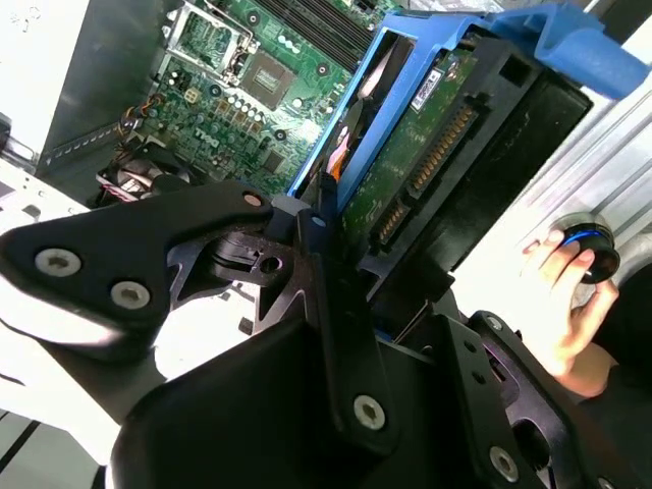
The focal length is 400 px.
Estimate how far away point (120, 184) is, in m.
0.309
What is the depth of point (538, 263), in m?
0.430
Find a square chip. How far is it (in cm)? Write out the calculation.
Pixel: (268, 78)
Opposite edges: (249, 69), (285, 92)
Size in the image = √((285 − 249)² + (92 − 69)²) = 43 px
True size ≈ 3.9 cm
Depth = focal length × true size ÷ size in the image = 400 × 3.9 ÷ 43 = 36.3 cm
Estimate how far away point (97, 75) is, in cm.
29.0
